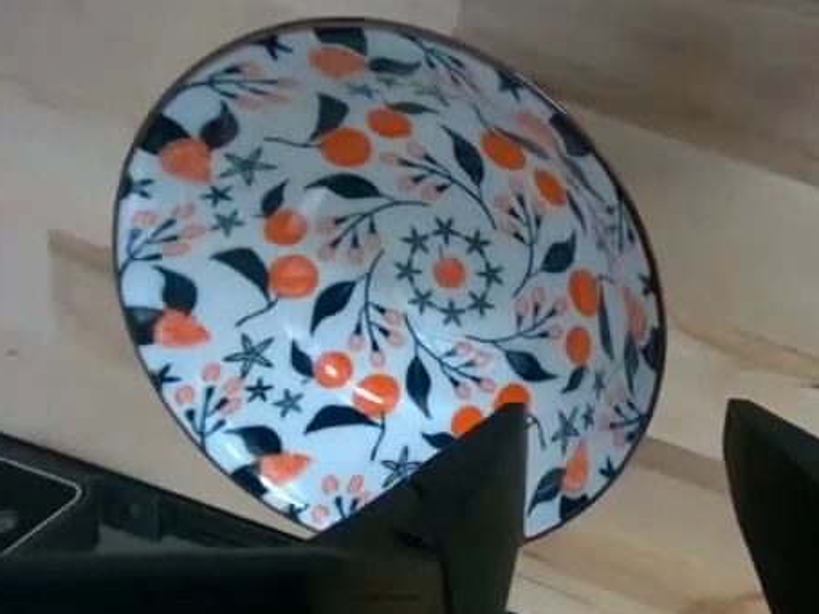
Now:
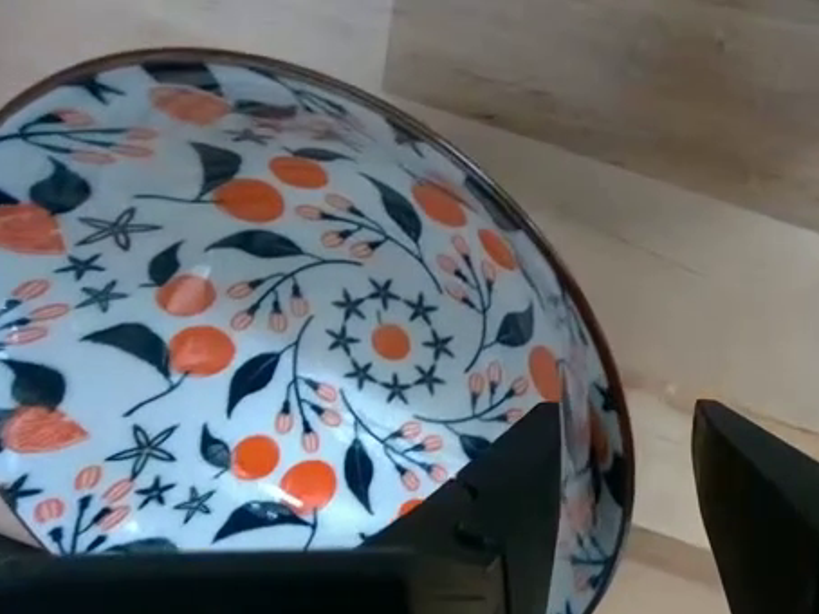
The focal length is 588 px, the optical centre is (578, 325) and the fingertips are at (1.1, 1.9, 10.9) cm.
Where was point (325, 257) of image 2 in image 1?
[399, 198]
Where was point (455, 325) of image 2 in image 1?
[505, 257]
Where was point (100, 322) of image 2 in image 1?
[223, 244]
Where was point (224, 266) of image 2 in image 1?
[317, 204]
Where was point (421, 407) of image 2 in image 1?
[472, 328]
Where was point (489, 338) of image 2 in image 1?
[535, 267]
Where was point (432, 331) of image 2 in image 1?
[485, 262]
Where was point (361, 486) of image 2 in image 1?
[420, 396]
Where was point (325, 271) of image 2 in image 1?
[398, 211]
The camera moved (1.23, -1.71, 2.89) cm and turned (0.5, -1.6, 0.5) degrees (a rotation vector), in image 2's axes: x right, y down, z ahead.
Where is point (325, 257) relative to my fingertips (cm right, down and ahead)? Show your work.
Same point in image 1: (399, 198)
Lens distortion: small
Without the rotation = (399, 198) rotated by (-0.5, 1.6, -0.5) degrees = (416, 206)
Shift in x = 416 - 325 = 91 px
Pixels from centre = 416 - 578 = -162 px
Depth = (focal length × move right - pixels from centre × move ahead) / shift = (588 × 1.23 - (-162) × 2.89) / 91 = (723.24 - (-468.18)) / 91 = 1191.42 / 91 = 13.1 cm
Right of the camera = (x - centre x) × depth / focal length = (325 - 578) × 13.1 / 588 = -5.6 cm
Down from the camera = (y - centre y) × depth / focal length = (257 - 325) × 13.1 / 588 = -1.5 cm
From the fingertips = (right, down, depth) - fingertips = (-5.6, -1.5, 13.1) - (1.1, 1.9, 10.9) = (-6.7, -3.4, 2.2) cm
Would closing now pinch that exact spot? no
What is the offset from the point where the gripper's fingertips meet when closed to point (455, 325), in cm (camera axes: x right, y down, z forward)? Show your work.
Same point in image 1: (505, 257)
Lens distortion: small
Without the rotation = (505, 257) rotated by (-0.5, 1.6, -0.5) degrees = (521, 263)
Shift in x = 521 - 455 = 66 px
Pixels from centre = 521 - 578 = -57 px
Depth = (focal length × move right - pixels from centre × move ahead) / shift = (588 × 1.23 - (-57) × 2.89) / 66 = (723.24 - (-164.73)) / 66 = 887.97 / 66 = 13.5 cm
Right of the camera = (x - centre x) × depth / focal length = (455 - 578) × 13.5 / 588 = -2.8 cm
Down from the camera = (y - centre y) × depth / focal length = (325 - 325) × 13.5 / 588 = 0.0 cm
From the fingertips = (right, down, depth) - fingertips = (-2.8, 0.0, 13.5) - (1.1, 1.9, 10.9) = (-3.9, -1.9, 2.6) cm
Would closing now pinch that exact spot? no
